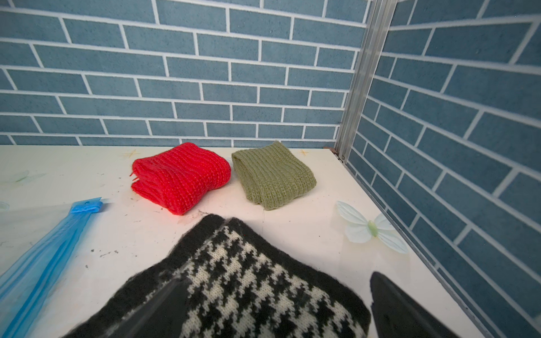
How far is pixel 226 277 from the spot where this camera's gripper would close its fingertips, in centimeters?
9.0

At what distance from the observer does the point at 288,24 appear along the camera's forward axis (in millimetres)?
375

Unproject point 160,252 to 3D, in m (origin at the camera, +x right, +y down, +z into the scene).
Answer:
(-0.133, 0.087, 0.226)

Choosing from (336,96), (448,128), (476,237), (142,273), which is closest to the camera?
(142,273)

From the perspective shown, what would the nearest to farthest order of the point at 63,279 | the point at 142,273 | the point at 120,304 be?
1. the point at 120,304
2. the point at 142,273
3. the point at 63,279

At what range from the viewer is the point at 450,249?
278 millimetres

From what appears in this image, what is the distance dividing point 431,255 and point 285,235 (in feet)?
0.81

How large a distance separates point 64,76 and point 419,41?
0.64m

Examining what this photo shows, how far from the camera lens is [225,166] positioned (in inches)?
12.27

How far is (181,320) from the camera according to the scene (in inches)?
3.50

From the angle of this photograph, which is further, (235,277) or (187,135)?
(187,135)

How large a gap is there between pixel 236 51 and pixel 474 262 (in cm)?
49.5

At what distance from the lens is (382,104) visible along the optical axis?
1.319ft

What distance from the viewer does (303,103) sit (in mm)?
460

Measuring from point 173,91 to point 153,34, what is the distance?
93 mm

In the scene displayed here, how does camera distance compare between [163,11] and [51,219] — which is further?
[163,11]

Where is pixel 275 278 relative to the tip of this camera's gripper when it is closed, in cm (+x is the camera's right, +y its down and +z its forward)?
(0.2, 3.5, 7.2)

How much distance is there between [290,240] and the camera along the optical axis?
0.26m

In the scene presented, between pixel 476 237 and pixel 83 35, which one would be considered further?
pixel 83 35

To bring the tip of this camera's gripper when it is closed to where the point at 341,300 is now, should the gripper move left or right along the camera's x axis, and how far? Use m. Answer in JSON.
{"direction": "right", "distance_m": 0.056}

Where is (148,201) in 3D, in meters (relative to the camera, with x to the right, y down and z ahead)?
(-0.187, 0.039, 0.289)

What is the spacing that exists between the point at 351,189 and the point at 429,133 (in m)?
0.15

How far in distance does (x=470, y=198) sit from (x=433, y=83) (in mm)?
169

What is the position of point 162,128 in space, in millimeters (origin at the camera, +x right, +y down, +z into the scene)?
(-249, -97, 431)

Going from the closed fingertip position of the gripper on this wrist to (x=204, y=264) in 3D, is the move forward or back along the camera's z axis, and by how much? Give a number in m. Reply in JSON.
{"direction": "forward", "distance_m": 0.076}

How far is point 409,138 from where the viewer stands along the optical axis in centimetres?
34.0

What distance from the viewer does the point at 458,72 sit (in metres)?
0.26
